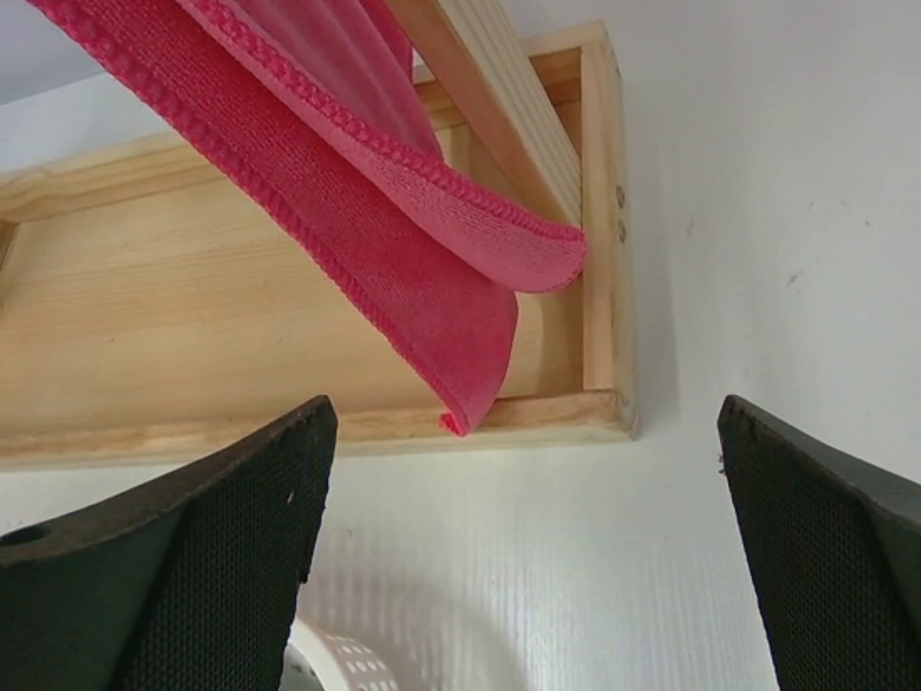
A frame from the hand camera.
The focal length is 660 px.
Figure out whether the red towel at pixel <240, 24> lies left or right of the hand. I'm going with left.
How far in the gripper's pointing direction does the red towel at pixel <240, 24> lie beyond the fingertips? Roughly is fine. 4 cm ahead.
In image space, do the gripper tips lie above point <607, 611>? Yes.
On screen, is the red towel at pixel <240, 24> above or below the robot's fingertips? The red towel at pixel <240, 24> appears above the robot's fingertips in the picture.
